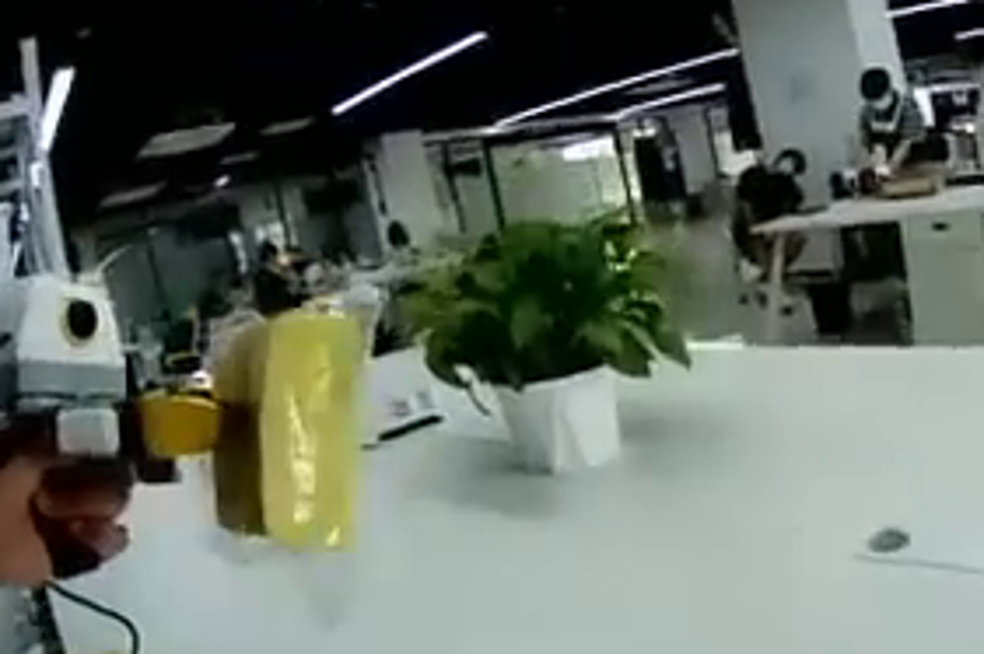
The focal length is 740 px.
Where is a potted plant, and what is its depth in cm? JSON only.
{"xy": [555, 306], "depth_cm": 85.2}
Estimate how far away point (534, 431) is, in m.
0.907
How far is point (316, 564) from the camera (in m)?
0.786
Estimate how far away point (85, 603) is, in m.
0.744
